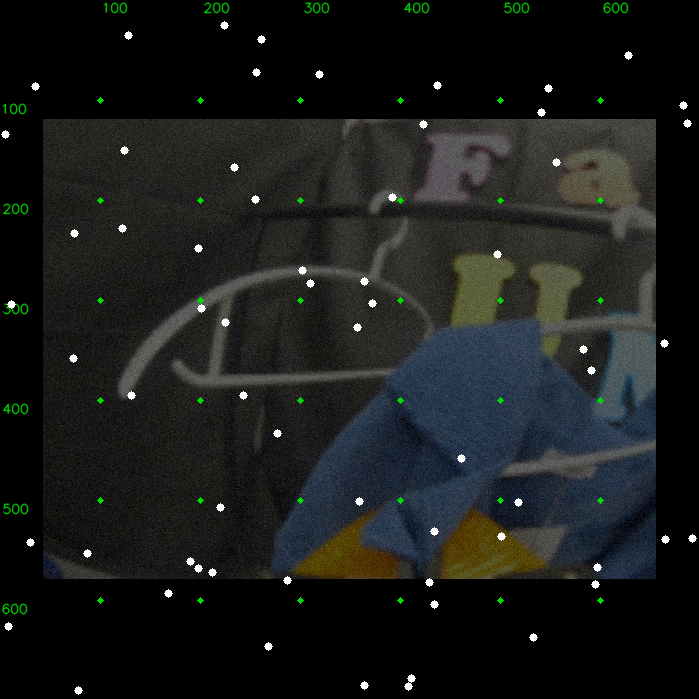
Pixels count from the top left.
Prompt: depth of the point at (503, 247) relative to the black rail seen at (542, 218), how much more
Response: Around 56.6 centimetres

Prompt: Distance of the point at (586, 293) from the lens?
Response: Around 65.2 centimetres

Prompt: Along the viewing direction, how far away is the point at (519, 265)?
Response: Around 75.3 centimetres

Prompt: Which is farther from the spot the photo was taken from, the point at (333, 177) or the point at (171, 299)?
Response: The point at (333, 177)

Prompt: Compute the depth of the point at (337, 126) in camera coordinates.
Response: Around 112.1 centimetres

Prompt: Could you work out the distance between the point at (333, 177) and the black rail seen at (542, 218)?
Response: Around 106.2 centimetres

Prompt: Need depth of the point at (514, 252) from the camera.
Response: Around 76.0 centimetres

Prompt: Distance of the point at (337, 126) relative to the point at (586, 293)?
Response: Around 123.3 centimetres

